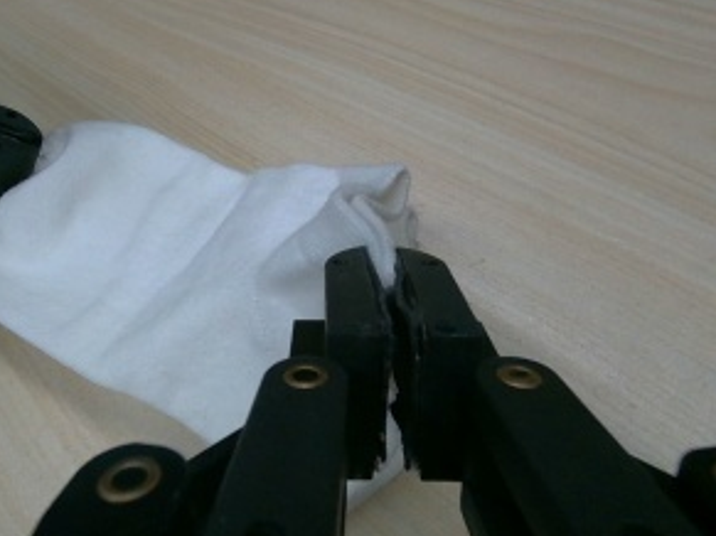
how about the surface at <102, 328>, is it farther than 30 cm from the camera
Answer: no
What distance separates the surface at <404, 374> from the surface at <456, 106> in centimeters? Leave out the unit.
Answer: 13.4
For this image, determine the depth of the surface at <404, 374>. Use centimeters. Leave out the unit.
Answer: 8.8
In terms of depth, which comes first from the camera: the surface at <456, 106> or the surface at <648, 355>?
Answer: surface at <648, 355>
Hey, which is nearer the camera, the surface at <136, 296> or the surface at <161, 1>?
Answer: surface at <136, 296>
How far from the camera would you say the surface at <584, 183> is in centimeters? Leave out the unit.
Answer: 17.2
